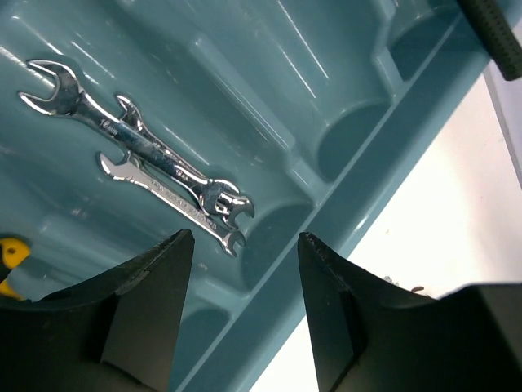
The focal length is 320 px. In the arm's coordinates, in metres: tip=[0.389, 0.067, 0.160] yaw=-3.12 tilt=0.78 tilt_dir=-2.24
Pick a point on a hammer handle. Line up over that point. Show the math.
Hammer handle: at (498, 33)
Spot straight below the gripper: (167, 181)
Error right in the picture ≈ 0.245 m
Error up in the picture ≈ 0.113 m
Picture right, in the arm's axes = (cos(yaw), sin(yaw)) = (cos(-3.12), sin(-3.12)) = (-1.000, -0.022)
Picture up, in the arm's axes = (-sin(yaw), cos(yaw)) = (0.022, -1.000)
Move = error right × picture right + error up × picture up = 0.245 × (-1.000, -0.022) + 0.113 × (0.022, -1.000) = (-0.243, -0.118) m
Goal = tip + move = (0.389, 0.067) + (-0.243, -0.118) = (0.146, -0.051) m
Distance to move = √((-0.243)² + (-0.118)²) = 0.270 m
Lined up to begin with (within 0.02 m)? 0.270 ≥ 0.02, so no
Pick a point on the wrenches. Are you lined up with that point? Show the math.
Wrenches: at (134, 151)
Spot straight below the gripper: (167, 181)
Error right in the picture ≈ -0.021 m
Error up in the picture ≈ 0.026 m
Picture right, in the arm's axes = (cos(yaw), sin(yaw)) = (cos(-3.12), sin(-3.12)) = (-1.000, -0.022)
Picture up, in the arm's axes = (-sin(yaw), cos(yaw)) = (0.022, -1.000)
Move = error right × picture right + error up × picture up = -0.021 × (-1.000, -0.022) + 0.026 × (0.022, -1.000) = (0.022, -0.026) m
Goal = tip + move = (0.389, 0.067) + (0.022, -0.026) = (0.411, 0.041) m
Distance to move = √(0.022² + (-0.026)²) = 0.034 m
Lined up (within 0.02 m)? 0.034 ≥ 0.02, so no
